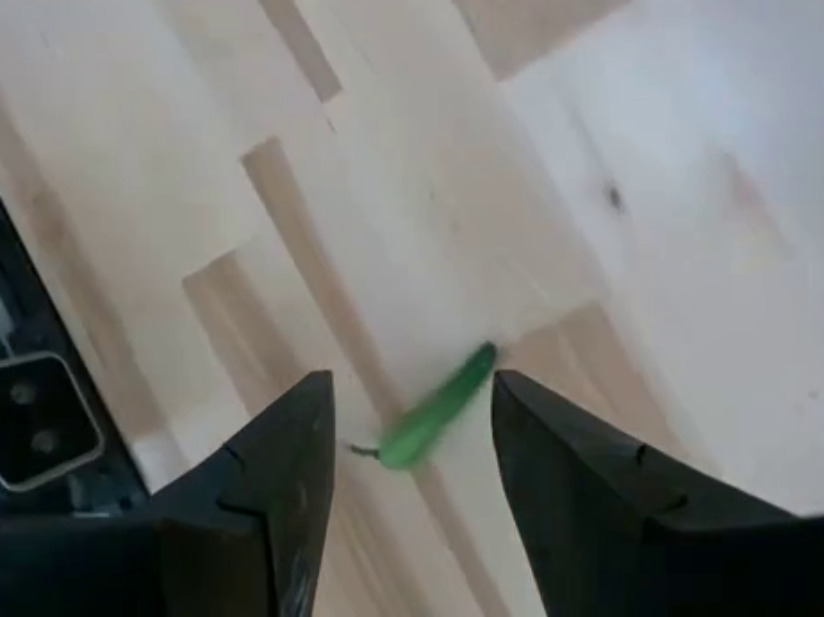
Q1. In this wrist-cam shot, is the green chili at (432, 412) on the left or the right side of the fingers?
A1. right

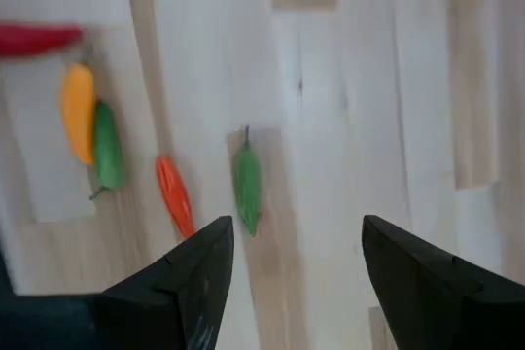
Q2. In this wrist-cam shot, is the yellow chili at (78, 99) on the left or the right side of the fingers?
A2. left

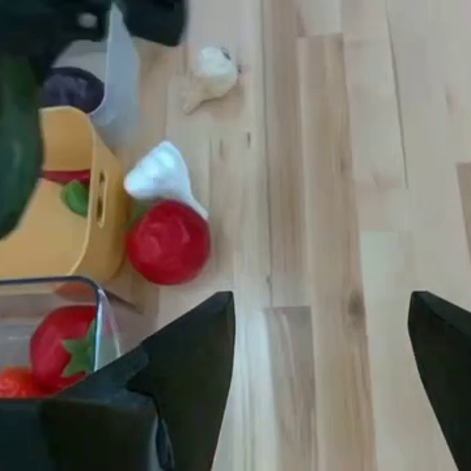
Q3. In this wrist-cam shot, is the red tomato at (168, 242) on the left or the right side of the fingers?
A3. left

